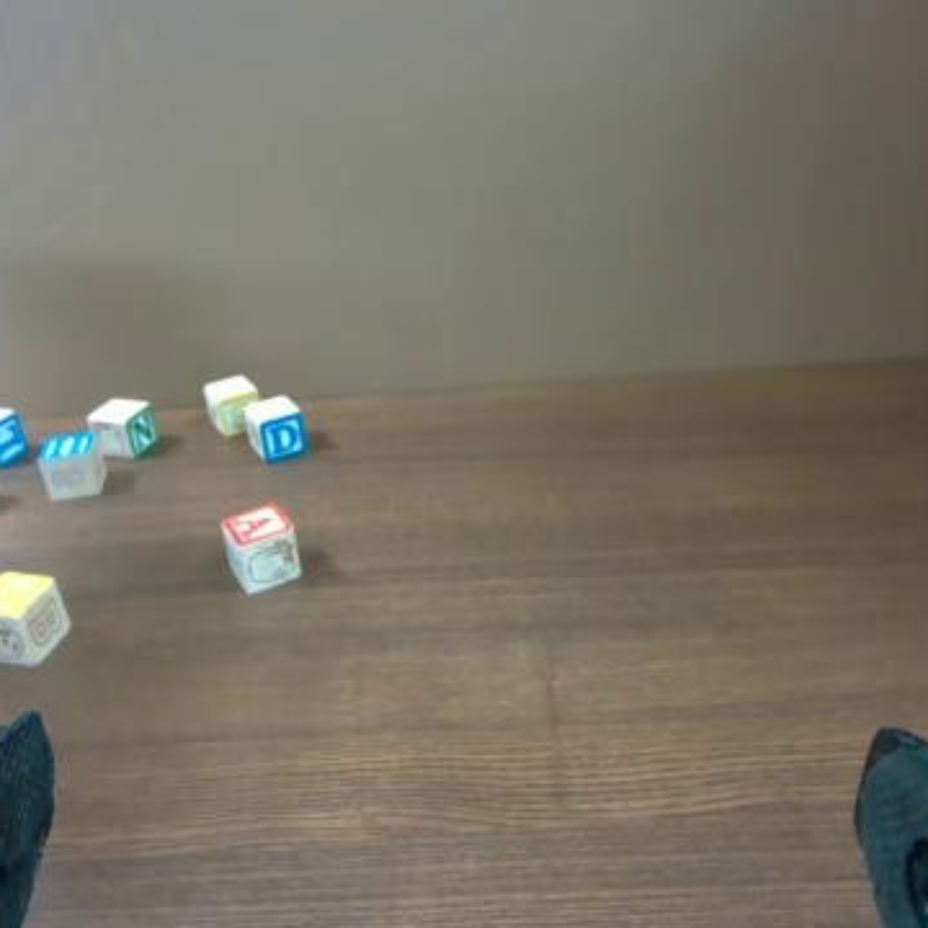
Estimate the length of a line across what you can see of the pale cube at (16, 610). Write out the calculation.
Actual span ≈ 4.1 cm
Edges: (16, 573), (16, 663)
Span in the image = 663 - 573 = 90 px
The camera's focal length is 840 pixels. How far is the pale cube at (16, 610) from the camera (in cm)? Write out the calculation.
Distance from the camera = focal length × actual span / span in the image = 840 × 4.1 / 90 = 38.3 cm
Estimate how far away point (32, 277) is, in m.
0.581
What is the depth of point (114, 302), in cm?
59.5
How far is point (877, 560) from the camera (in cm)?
42.4
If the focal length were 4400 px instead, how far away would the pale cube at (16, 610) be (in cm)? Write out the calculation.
Distance from the camera = focal length × actual span / span in the image = 4400 × 4.1 / 90 = 200.4 cm
